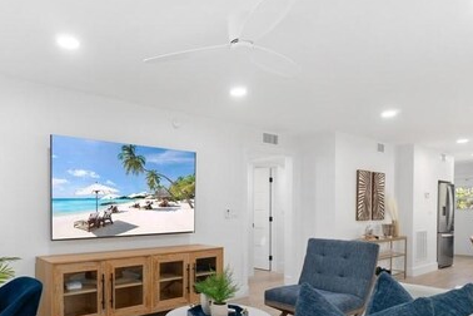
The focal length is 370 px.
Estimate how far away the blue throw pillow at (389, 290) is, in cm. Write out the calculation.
Opposite edges: (365, 314), (413, 298)
Physical size ≈ 23.1 cm
Apparent size = sqrt((413 - 365)^2 + (314 - 298)^2) = 51 px
Depth = focal length * physical size / apparent size = 370 * 23.1 / 51 = 167.6 cm
